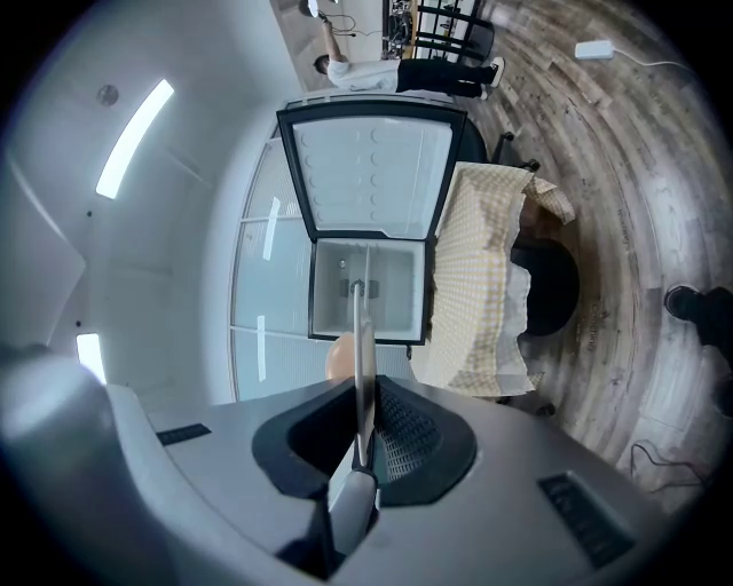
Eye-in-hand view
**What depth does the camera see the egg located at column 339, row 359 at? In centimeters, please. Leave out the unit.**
14.2

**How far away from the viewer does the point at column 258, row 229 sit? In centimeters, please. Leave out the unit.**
149.7

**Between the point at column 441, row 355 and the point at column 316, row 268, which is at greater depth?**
point at column 316, row 268

